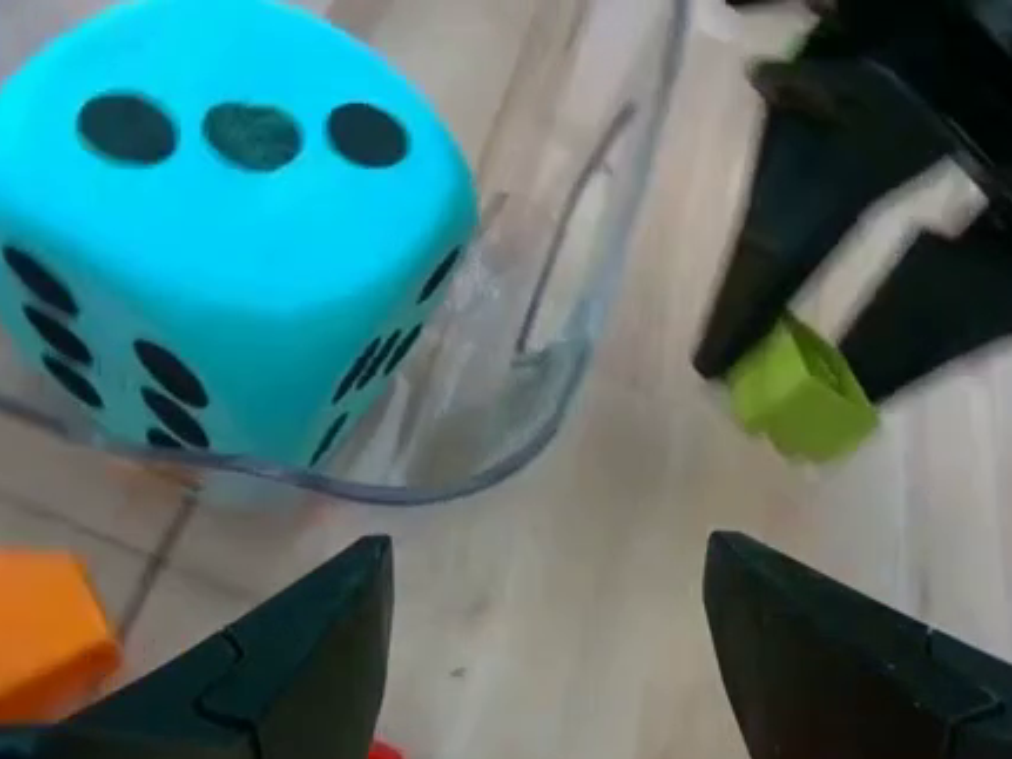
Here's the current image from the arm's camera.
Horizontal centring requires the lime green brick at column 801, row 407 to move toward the left.
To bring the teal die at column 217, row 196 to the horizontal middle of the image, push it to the right.
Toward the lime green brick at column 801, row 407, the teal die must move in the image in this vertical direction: down.
